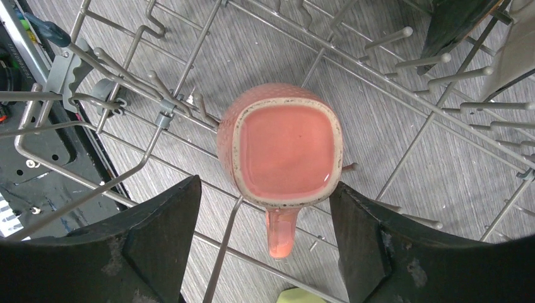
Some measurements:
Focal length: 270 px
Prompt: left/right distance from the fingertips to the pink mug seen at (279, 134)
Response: Right: 0.8 cm.

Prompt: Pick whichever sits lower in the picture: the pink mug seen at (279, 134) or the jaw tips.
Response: The jaw tips.

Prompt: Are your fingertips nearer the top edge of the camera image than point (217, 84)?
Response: No.

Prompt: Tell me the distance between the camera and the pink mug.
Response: 12.1 cm.

